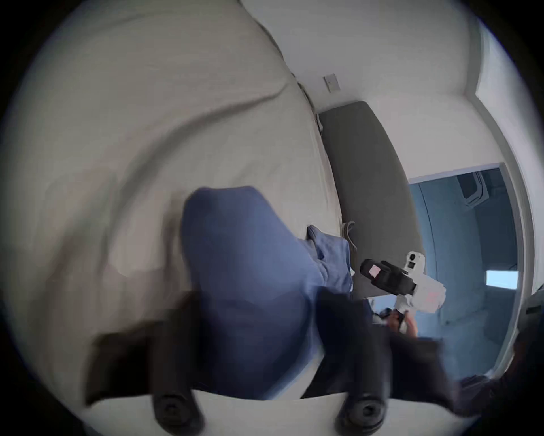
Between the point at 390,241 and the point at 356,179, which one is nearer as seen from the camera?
the point at 390,241

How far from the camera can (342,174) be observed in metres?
0.988

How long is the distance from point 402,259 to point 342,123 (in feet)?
3.533

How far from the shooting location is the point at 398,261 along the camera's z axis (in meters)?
0.694

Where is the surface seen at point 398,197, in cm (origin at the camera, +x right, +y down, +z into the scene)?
(75.0, -12.6, 76.1)

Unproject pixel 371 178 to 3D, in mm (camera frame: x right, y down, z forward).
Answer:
(628, -252, 874)

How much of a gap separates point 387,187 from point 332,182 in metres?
0.367

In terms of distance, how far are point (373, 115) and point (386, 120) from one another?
141mm

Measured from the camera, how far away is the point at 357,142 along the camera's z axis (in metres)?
0.974

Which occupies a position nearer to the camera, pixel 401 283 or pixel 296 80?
pixel 401 283

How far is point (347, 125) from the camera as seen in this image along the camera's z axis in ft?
3.409

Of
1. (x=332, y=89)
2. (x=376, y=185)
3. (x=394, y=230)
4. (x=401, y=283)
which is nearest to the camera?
(x=401, y=283)

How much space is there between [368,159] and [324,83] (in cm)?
71.0

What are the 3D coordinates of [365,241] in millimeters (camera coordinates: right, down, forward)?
(538, 133, 828)

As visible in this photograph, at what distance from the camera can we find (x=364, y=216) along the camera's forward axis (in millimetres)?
859

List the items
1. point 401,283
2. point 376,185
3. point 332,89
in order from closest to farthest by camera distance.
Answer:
point 401,283 < point 376,185 < point 332,89

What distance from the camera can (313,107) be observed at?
3.748ft

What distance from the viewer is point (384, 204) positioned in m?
0.806

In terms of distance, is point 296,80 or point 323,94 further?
point 323,94

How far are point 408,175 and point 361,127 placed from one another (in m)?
0.500

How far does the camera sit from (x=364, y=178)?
2.964ft

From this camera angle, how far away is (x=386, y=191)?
31.90 inches

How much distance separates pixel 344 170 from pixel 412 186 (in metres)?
0.556
